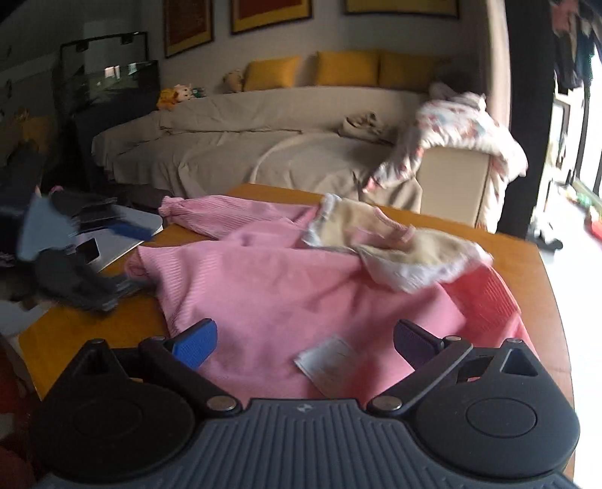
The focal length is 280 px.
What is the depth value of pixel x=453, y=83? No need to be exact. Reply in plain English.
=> It's roughly 1.03 meters from the lens.
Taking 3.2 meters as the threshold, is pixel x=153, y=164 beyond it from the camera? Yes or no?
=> no
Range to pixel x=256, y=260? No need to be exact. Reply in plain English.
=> Close to 0.28 meters.
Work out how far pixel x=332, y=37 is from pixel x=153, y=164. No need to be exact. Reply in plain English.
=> About 1.34 meters, straight-line.
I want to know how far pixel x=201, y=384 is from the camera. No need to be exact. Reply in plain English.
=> 0.06 meters or so.
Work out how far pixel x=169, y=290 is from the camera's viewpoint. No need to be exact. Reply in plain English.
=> Its depth is about 0.25 meters.
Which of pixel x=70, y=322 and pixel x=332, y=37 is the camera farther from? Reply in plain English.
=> I think pixel x=332, y=37.
